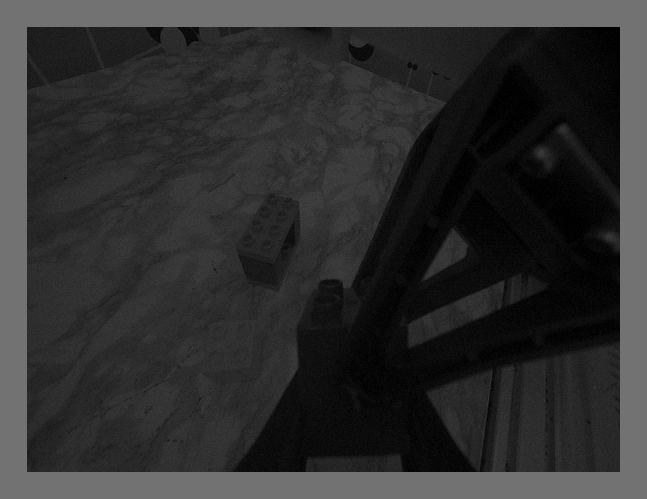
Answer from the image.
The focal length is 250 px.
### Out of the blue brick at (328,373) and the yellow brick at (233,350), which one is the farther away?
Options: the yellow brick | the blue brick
the yellow brick

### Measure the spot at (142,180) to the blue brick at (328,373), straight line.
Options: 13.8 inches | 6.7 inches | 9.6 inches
13.8 inches

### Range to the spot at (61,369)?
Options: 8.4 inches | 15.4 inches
8.4 inches

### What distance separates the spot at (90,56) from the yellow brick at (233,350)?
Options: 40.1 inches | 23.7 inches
23.7 inches

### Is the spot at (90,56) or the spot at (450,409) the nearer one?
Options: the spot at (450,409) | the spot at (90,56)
the spot at (450,409)

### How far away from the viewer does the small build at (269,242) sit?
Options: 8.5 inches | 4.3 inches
8.5 inches

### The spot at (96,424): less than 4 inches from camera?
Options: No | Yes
No

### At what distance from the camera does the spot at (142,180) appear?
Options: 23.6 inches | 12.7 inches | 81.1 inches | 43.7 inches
12.7 inches

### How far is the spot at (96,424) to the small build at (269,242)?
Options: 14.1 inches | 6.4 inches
6.4 inches

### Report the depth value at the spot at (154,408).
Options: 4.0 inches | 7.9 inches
7.9 inches

